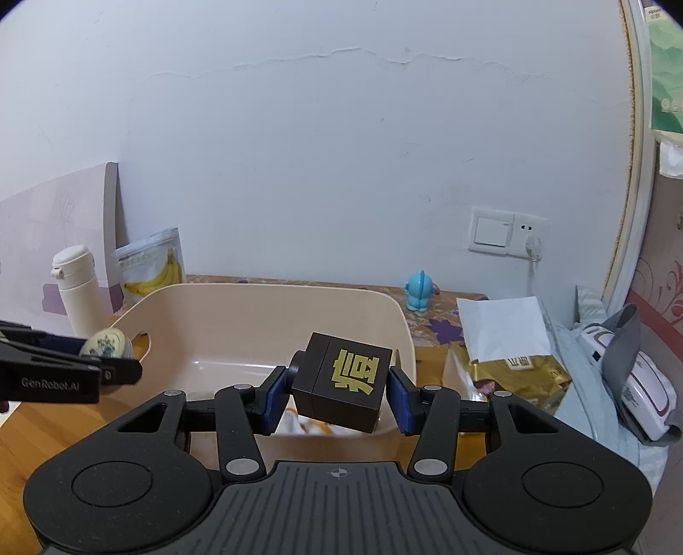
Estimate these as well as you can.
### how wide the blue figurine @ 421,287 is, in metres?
about 0.049 m

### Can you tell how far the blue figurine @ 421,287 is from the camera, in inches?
about 20.1 in

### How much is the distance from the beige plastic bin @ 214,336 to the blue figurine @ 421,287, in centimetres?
about 32.6 cm

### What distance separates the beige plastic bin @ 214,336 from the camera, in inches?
about 15.0 in

